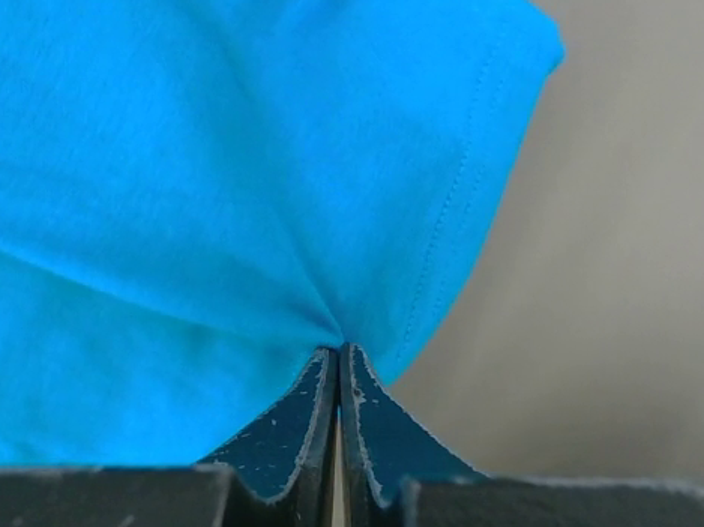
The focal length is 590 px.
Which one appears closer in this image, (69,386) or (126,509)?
(126,509)

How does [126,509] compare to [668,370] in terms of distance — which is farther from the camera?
[668,370]

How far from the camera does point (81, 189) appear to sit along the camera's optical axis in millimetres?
143

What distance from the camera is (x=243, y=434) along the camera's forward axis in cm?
8.8

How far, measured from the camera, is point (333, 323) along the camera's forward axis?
16.7cm

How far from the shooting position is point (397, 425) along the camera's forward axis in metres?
0.091

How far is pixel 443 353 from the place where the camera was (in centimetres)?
19.6

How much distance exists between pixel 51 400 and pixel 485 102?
0.471ft

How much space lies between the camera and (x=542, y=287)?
0.664ft

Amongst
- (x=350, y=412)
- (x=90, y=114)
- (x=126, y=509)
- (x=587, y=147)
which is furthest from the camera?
(x=587, y=147)

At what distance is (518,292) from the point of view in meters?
0.199

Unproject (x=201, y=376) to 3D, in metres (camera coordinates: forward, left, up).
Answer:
(0.165, 0.042, -0.032)

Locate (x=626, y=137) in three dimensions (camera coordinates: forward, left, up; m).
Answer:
(0.197, -0.092, 0.042)

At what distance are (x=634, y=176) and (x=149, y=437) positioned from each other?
178mm

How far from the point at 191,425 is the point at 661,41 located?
0.189m

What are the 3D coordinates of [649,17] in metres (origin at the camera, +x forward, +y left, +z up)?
(0.186, -0.094, 0.078)

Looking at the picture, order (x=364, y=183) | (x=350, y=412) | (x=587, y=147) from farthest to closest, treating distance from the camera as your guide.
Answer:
(x=587, y=147)
(x=364, y=183)
(x=350, y=412)

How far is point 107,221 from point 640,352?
0.199 m

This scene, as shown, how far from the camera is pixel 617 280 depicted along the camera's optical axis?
0.703 ft

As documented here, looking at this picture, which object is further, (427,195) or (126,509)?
(427,195)

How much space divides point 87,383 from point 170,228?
0.159 feet

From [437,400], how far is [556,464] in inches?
2.71

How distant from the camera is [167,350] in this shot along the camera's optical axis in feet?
0.532
